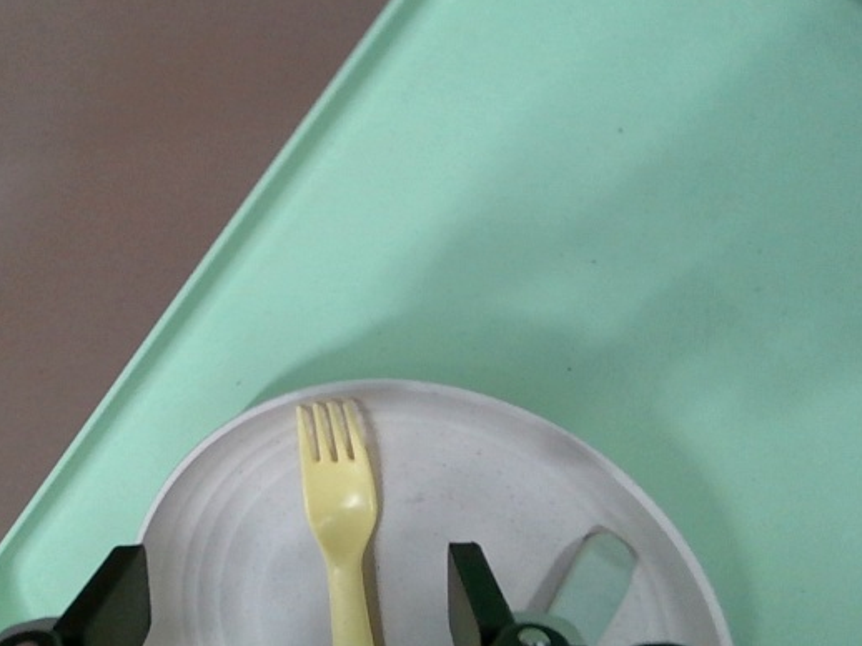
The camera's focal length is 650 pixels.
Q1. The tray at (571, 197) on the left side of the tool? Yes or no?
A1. no

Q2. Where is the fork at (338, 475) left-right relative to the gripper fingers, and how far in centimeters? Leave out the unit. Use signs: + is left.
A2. -1.1

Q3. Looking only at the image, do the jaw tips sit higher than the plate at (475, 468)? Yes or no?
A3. no

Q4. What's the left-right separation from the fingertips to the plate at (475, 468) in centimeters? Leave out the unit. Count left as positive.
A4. -5.6

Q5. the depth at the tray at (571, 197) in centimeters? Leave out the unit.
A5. 19.8

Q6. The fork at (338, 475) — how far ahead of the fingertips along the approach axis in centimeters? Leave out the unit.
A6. 5.6

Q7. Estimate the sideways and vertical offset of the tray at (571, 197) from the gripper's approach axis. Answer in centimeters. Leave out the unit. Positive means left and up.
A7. (-8.3, 9.6)

